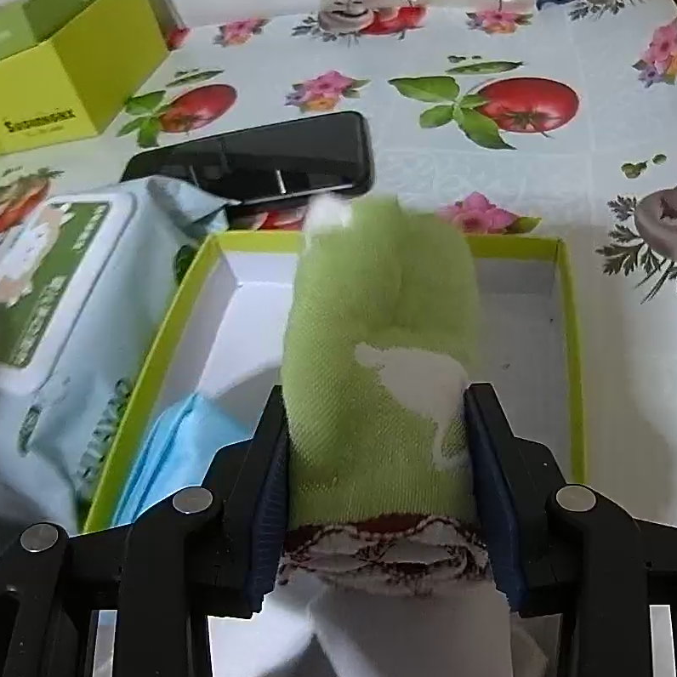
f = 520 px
What's the actual width across the fuzzy green sock at [381, 332]? Reply in plain English.
Answer:
I'd estimate 42mm.
how far away is the yellow-green box at [60, 91] from the camera in this shot
Reply in plain English.
Answer:
I'd say 347mm.
Depth of the fuzzy green sock at [381, 332] from the viewer? Reply in plain English.
Answer:
That's 111mm.
Let me know the depth of the phone at [263, 167]. Reply in plain English.
Answer:
It's roughly 289mm from the lens.
